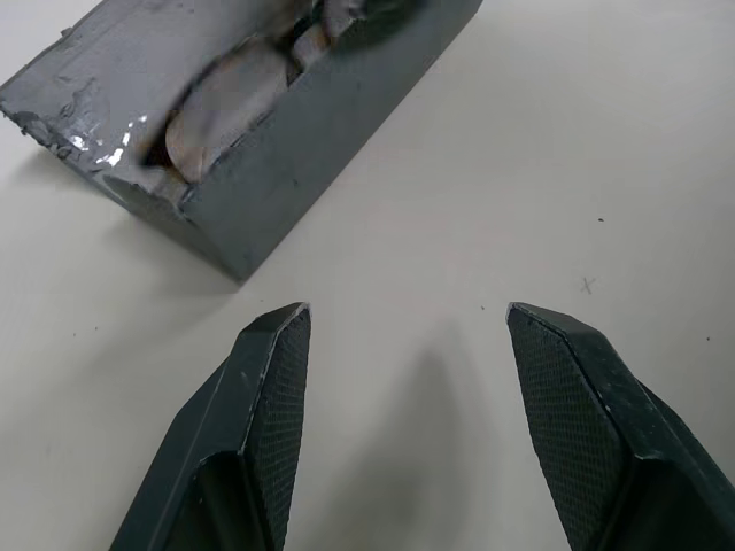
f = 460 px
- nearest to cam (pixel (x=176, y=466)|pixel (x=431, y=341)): pixel (x=176, y=466)
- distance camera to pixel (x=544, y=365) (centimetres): 8
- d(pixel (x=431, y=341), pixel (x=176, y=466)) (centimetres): 9
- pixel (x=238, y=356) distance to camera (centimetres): 7
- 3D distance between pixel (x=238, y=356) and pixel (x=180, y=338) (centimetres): 8
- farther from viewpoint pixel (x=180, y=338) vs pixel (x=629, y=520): pixel (x=180, y=338)
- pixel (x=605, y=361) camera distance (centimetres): 7
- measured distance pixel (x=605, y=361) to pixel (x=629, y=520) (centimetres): 2
